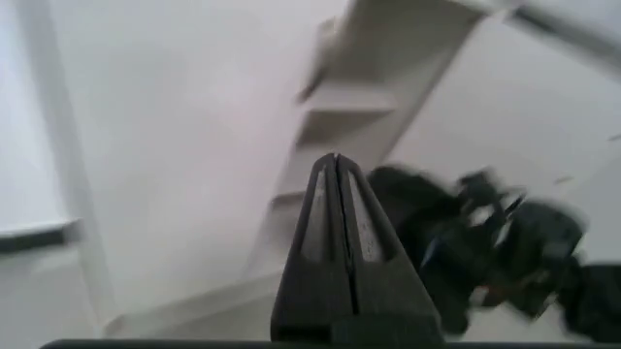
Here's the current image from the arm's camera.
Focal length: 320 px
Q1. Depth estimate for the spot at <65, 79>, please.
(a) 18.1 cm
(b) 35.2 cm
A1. (a) 18.1 cm

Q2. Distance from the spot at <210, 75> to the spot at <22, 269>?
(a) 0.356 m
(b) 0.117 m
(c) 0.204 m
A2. (c) 0.204 m

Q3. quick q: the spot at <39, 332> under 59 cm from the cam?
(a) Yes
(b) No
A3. (a) Yes

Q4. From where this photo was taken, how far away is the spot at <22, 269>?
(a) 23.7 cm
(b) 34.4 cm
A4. (a) 23.7 cm

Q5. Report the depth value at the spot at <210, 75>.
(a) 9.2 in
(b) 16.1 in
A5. (a) 9.2 in

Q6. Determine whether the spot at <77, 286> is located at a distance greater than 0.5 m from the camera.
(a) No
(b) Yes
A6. (a) No

